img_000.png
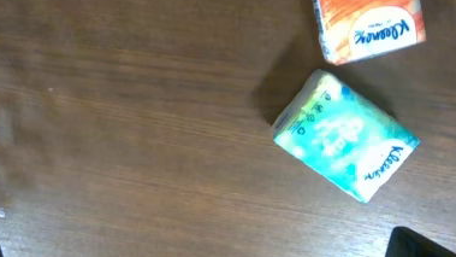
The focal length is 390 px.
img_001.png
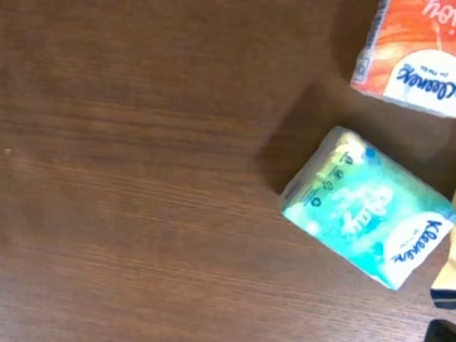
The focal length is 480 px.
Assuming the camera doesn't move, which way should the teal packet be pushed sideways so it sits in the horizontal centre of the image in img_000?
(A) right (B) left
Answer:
B
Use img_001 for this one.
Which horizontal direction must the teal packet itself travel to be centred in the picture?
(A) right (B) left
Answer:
B
